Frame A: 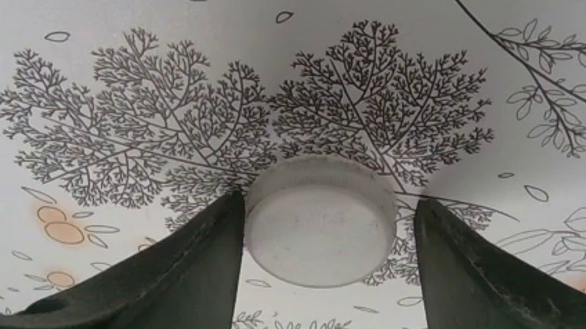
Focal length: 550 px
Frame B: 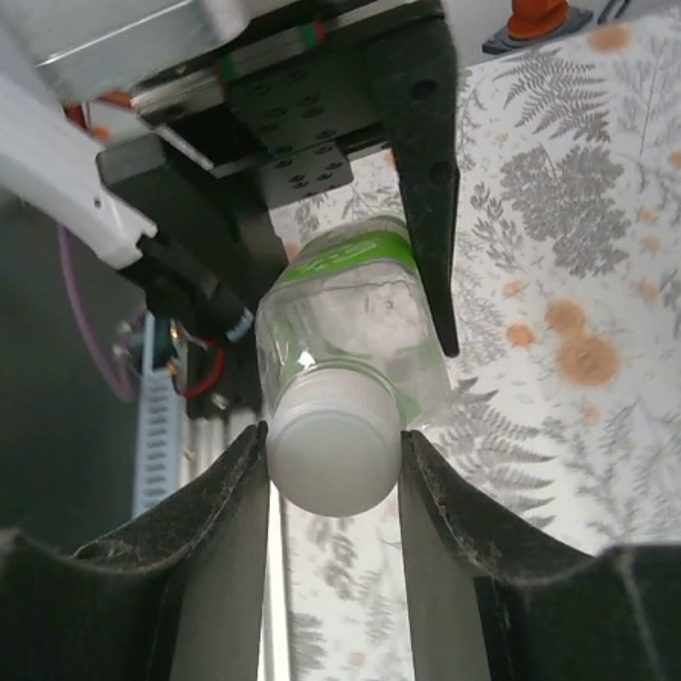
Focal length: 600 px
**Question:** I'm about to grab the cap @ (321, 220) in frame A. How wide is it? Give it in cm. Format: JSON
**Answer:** {"answer_cm": 3.9}

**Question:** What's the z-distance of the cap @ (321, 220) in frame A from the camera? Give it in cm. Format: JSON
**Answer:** {"answer_cm": 13.9}

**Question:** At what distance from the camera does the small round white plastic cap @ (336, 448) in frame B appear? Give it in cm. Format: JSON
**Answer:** {"answer_cm": 13.4}

